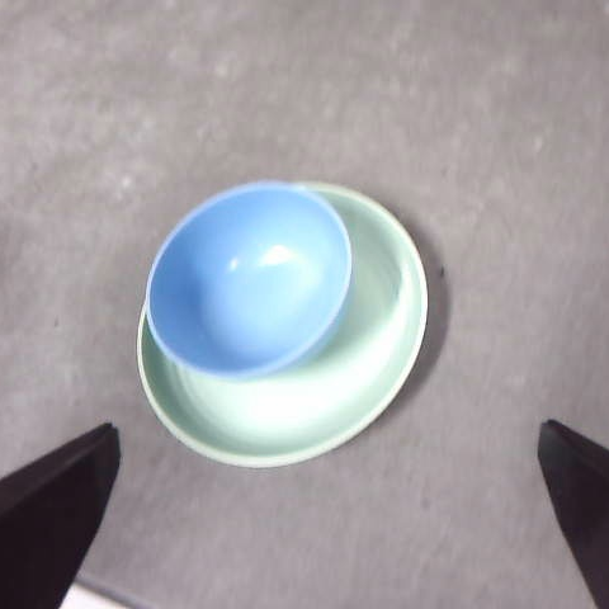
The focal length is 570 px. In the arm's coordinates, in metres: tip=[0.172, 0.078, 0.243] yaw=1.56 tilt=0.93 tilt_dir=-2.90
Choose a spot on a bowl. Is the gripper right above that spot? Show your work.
Bowl: at (249, 279)
Spot straight below the gripper: (458, 555)
Error right in the image ≈ -0.129 m
Error up in the image ≈ 0.184 m
Image right, in the arm's axes = (cos(yaw), sin(yaw)) = (cos(1.56), sin(1.56)) = (0.011, 1.000)
Image up, in the arm's axes = (-sin(yaw), cos(yaw)) = (-1.000, 0.011)
Move = error right × image right + error up × image up = -0.129 × (0.011, 1.000) + 0.184 × (-1.000, 0.011) = (-0.185, -0.127) m
Goal = tip + move = (0.172, 0.078) + (-0.185, -0.127) = (-0.013, -0.049) m
Distance to move = √((-0.185)² + (-0.127)²) = 0.224 m
Lined up (within 0.02 m)? 0.224 ≥ 0.02, so no
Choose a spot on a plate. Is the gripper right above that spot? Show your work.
Plate: at (382, 341)
Spot straight below the gripper: (458, 555)
Error right in the image ≈ -0.034 m
Error up in the image ≈ 0.128 m
Image right, in the arm's axes = (cos(yaw), sin(yaw)) = (cos(1.56), sin(1.56)) = (0.011, 1.000)
Image up, in the arm's axes = (-sin(yaw), cos(yaw)) = (-1.000, 0.011)
Move = error right × image right + error up × image up = -0.034 × (0.011, 1.000) + 0.128 × (-1.000, 0.011) = (-0.128, -0.033) m
Goal = tip + move = (0.172, 0.078) + (-0.128, -0.033) = (0.044, 0.045) m
Distance to move = √((-0.128)² + (-0.033)²) = 0.132 m
Lined up (within 0.02 m)? 0.132 ≥ 0.02, so no
